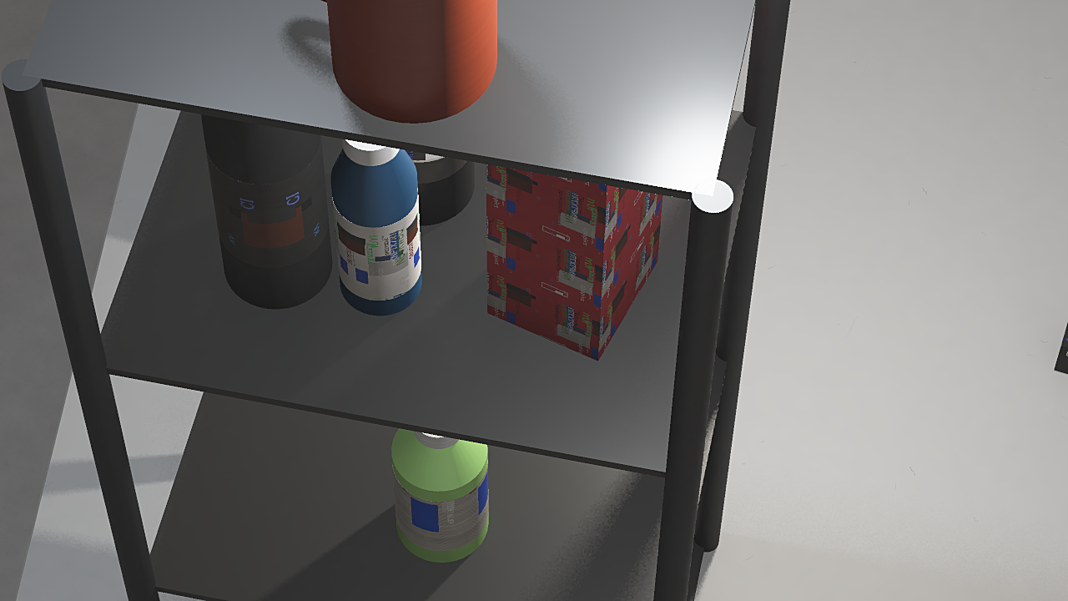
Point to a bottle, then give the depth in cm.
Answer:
(376,227), 143.3 cm

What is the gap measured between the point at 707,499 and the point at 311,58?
0.734m

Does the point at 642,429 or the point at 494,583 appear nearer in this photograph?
the point at 642,429

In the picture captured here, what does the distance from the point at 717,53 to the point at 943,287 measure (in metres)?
0.879

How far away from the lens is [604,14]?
129.9 cm

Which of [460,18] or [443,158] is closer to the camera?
[460,18]

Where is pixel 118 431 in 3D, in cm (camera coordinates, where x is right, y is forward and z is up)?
(-23.2, 153.2, -7.3)

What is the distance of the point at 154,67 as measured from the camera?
1.279m

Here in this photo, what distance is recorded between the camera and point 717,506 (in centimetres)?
194.2

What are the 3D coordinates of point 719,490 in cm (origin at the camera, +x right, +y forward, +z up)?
(13.0, 192.3, -13.3)

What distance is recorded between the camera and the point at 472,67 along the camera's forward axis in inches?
49.09

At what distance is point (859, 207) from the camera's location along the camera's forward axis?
7.119ft

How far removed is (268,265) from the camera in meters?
1.469

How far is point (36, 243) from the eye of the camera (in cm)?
311.1

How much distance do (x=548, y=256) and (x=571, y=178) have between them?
180 mm

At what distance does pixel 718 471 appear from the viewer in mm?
1900

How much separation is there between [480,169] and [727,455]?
1.343 feet

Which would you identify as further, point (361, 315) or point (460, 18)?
point (361, 315)
